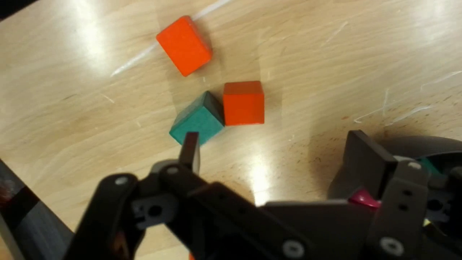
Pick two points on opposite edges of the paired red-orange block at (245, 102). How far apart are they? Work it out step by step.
True span ≈ 3.2 cm
Endpoints: (223, 104), (264, 102)
Apparent span = sqrt((264 - 223)^2 + (104 - 102)^2) = 41 px
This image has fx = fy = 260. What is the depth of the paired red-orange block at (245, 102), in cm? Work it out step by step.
Distance from the camera = focal length * true span / apparent span = 260 * 3.2 / 41 = 20.3 cm
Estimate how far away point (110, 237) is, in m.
0.077
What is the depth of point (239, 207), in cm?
8.4
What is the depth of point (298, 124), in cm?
25.4
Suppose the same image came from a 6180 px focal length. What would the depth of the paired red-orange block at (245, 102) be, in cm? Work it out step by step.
Distance from the camera = focal length * true span / apparent span = 6180 * 3.2 / 41 = 482.3 cm
